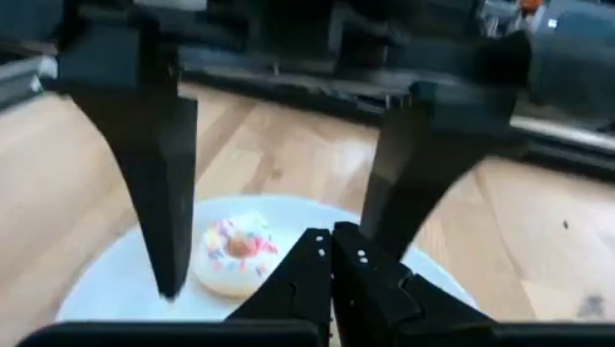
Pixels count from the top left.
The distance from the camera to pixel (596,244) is 13.2 inches.
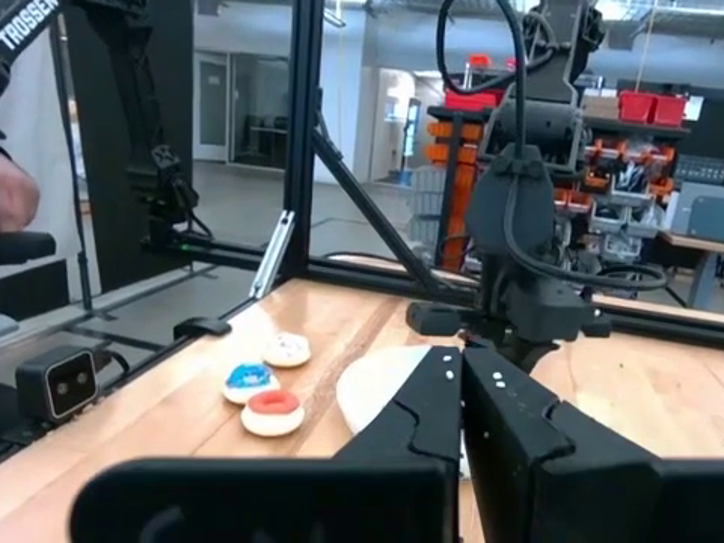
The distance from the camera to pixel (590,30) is 17.7 inches.
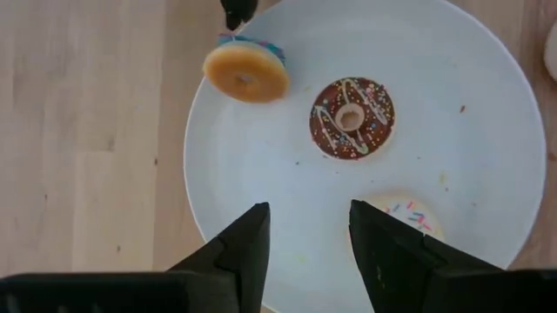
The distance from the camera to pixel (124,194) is 9.3 inches.
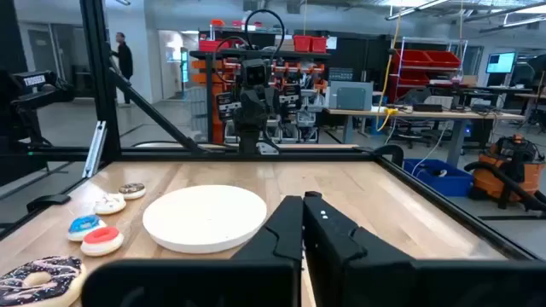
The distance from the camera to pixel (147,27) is 177.0 inches.
